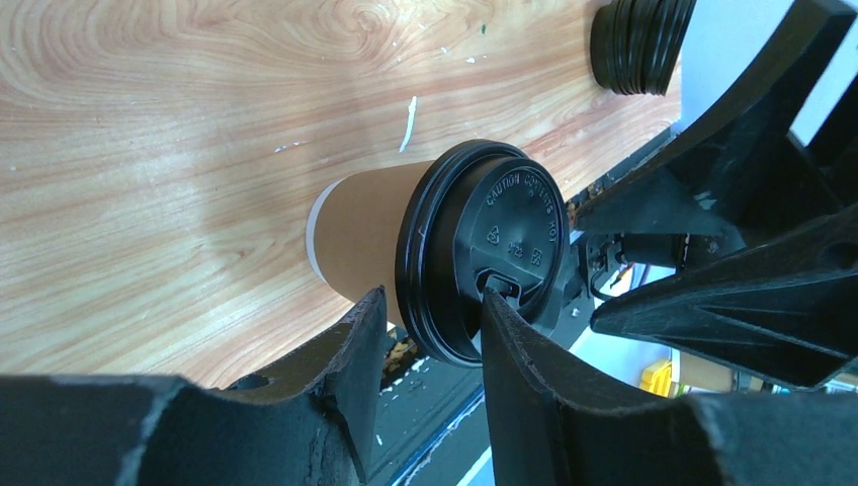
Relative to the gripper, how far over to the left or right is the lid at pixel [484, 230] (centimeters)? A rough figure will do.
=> right by 2
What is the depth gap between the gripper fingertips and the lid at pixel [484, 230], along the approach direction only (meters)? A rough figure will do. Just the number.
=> 0.02
